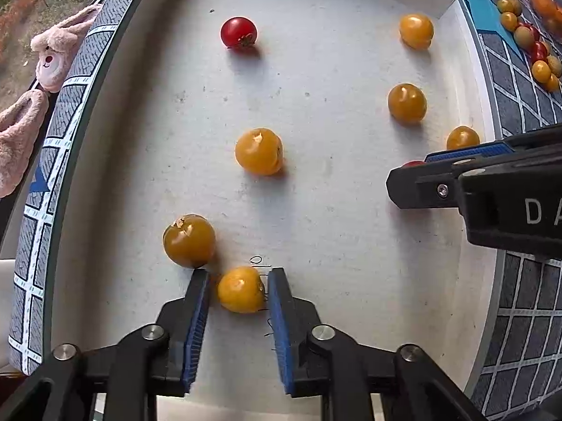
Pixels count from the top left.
Input: Planning a pinch grasp on the yellow fruit at pixel <240, 287>: how wide is it?
Output: A gripper closing on the yellow fruit at pixel <240, 287> needs an opening of about 1.9 cm.
Input: How broad is the yellow cherry tomato at pixel <258, 147>?
Output: The true width of the yellow cherry tomato at pixel <258, 147> is 2.1 cm.
Input: i need the depth for the white tray
Output: Seen from the camera, the white tray lies at a depth of 13.2 cm.
Input: Could you tell me how far apart the white tray at pixel <389, 275> and the yellow fruit at pixel <240, 287> really are?
Output: The actual distance between the white tray at pixel <389, 275> and the yellow fruit at pixel <240, 287> is close to 7.9 cm.
Input: What's the length of the vector from the red tomato at pixel <237, 32> to the yellow cherry tomato at pixel <258, 147>?
Output: The red tomato at pixel <237, 32> and the yellow cherry tomato at pixel <258, 147> are 6.8 cm apart.
